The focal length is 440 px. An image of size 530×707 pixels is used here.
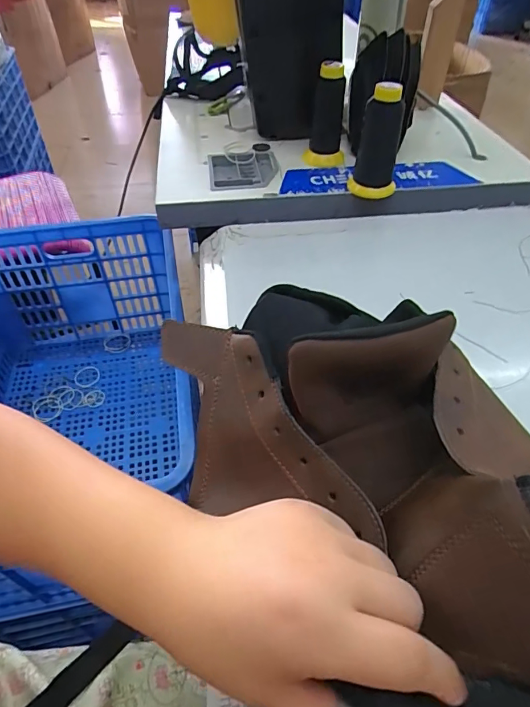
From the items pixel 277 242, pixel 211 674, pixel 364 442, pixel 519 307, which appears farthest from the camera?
pixel 277 242

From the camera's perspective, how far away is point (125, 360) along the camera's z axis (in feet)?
3.171

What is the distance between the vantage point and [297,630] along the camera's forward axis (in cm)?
16.7

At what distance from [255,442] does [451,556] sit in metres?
0.119

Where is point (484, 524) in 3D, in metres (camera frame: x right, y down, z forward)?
(0.093, 0.073, 0.188)

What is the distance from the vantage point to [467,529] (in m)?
0.194

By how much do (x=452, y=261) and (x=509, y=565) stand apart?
0.398 meters

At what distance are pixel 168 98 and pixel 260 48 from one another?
0.762 feet

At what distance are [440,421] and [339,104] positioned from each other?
1.724 ft

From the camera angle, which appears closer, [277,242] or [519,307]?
[519,307]

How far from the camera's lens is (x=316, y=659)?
0.165 m

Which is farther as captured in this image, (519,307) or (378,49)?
(378,49)

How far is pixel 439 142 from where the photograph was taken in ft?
2.381

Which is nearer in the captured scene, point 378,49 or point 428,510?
point 428,510

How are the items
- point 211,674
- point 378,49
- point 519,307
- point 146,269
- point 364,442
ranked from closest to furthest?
point 211,674 < point 364,442 < point 519,307 < point 378,49 < point 146,269

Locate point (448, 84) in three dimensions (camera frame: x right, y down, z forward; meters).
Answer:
(0.530, -0.777, 1.275)

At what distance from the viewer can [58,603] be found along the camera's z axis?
0.656m

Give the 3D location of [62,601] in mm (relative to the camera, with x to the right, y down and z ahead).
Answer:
(-301, 368, 656)

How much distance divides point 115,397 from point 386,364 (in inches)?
30.48

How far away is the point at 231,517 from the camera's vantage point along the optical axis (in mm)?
222

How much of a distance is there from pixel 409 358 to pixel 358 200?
39.1 cm

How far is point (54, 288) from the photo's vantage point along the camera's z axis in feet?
2.931

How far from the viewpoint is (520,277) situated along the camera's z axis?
1.590 ft
